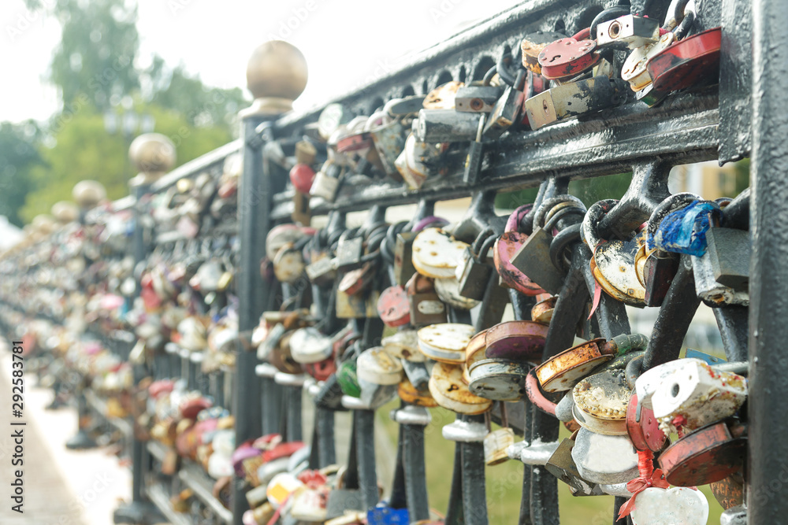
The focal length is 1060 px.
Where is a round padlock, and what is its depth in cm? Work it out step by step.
Position in the image: (704, 456)
Opposite edges: (664, 471), (746, 439)
Apparent span = sqrt((746 - 664)^2 + (471 - 439)^2) = 88 px
Actual span ≈ 6.9 cm
Depth = focal length * actual span / apparent span = 1060 * 6.9 / 88 = 83.1 cm
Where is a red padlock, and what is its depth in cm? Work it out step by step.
Position in the image: (686, 61)
Opposite edges: (652, 81), (719, 42)
Apparent span = sqrt((719 - 652)^2 + (81 - 42)^2) = 78 px
Actual span ≈ 6.5 cm
Depth = focal length * actual span / apparent span = 1060 * 6.5 / 78 = 88.3 cm
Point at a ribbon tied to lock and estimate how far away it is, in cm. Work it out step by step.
Position in the image: (685, 229)
Opposite edges: (649, 248), (719, 206)
Apparent span = sqrt((719 - 649)^2 + (248 - 206)^2) = 82 px
Actual span ≈ 6.6 cm
Depth = focal length * actual span / apparent span = 1060 * 6.6 / 82 = 85.3 cm
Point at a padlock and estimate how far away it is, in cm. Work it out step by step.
Position in the image: (614, 259)
Opposite edges: (592, 206), (633, 305)
Apparent span = sqrt((633 - 592)^2 + (305 - 206)^2) = 107 px
Actual span ≈ 9.9 cm
Depth = focal length * actual span / apparent span = 1060 * 9.9 / 107 = 98.1 cm
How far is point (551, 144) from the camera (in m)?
1.118
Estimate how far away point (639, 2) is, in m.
0.992
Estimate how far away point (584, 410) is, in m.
0.934
